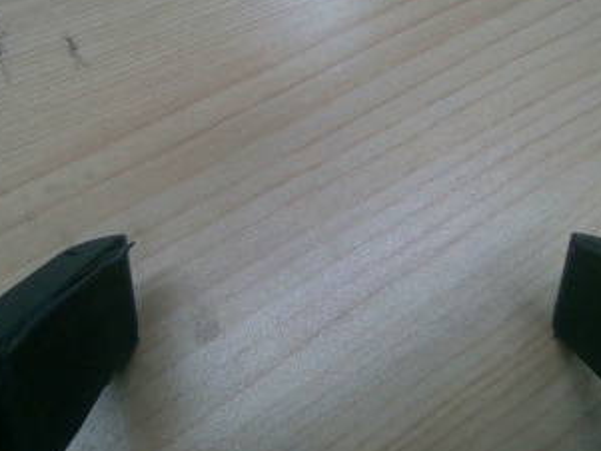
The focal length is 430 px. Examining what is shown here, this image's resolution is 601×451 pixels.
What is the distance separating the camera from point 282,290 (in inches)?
3.99

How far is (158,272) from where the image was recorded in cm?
10.3

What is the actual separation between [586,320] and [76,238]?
0.112 m

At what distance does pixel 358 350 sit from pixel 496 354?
30mm

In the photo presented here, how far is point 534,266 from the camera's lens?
10.4cm

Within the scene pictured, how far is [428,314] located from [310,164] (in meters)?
0.049

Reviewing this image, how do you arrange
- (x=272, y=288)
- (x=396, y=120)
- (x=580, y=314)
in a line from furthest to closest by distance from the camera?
(x=396, y=120) > (x=272, y=288) > (x=580, y=314)

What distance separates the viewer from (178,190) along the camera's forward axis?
0.371 feet

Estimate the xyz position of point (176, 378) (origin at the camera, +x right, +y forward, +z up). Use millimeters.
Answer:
(-27, 93, -33)

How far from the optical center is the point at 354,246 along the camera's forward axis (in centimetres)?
10.6

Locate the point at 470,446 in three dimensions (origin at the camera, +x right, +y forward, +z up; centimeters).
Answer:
(3.4, 8.7, -4.4)

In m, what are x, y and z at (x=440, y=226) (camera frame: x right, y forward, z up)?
(0.035, 0.108, 0.000)

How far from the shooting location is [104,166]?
11.7 cm

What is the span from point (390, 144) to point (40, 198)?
0.094m

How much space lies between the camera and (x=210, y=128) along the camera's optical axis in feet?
0.400

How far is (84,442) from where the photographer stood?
8.7 centimetres

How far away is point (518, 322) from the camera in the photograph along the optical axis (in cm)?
9.8

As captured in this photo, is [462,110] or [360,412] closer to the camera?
[360,412]

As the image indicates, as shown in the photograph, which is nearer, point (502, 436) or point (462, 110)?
point (502, 436)

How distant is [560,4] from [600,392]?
0.404 ft

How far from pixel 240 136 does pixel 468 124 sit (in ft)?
0.210

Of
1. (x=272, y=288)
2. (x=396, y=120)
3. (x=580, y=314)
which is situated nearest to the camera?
(x=580, y=314)
